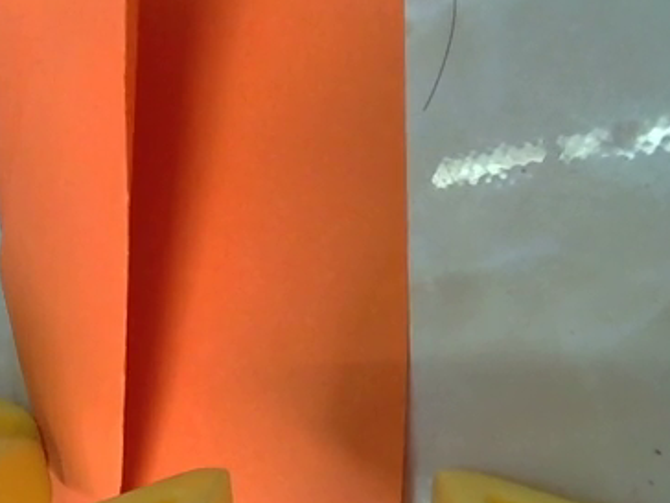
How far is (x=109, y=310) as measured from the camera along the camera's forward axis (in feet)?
0.389

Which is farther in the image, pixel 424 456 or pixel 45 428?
pixel 45 428

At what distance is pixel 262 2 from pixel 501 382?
5.7 cm

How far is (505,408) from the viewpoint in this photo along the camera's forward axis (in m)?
0.086

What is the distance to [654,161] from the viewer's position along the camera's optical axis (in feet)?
0.231

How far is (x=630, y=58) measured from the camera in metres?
0.070

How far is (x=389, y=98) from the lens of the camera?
8.7 centimetres

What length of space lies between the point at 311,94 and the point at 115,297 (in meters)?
0.049

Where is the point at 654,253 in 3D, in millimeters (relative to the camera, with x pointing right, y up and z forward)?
(32, 0, 72)

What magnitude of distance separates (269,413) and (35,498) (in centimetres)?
6.3

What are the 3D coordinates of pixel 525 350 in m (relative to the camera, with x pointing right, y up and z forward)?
(0.022, -0.011, 0.083)

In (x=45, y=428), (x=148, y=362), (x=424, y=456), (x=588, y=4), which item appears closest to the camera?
(x=588, y=4)

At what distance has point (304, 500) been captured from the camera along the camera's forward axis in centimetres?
10.9

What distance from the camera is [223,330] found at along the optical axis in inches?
4.40

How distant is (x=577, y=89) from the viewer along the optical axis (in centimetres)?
7.3

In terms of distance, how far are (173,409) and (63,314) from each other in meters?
0.026

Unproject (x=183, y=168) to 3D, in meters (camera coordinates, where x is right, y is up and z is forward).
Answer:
(-0.023, 0.013, 0.110)

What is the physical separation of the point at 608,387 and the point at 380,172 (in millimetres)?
36

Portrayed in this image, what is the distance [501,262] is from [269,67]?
0.040m

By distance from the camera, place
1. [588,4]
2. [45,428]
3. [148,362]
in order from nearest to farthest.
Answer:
[588,4], [148,362], [45,428]

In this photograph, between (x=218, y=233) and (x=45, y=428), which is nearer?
(x=218, y=233)

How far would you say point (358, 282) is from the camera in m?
0.095

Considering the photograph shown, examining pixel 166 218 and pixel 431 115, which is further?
pixel 166 218
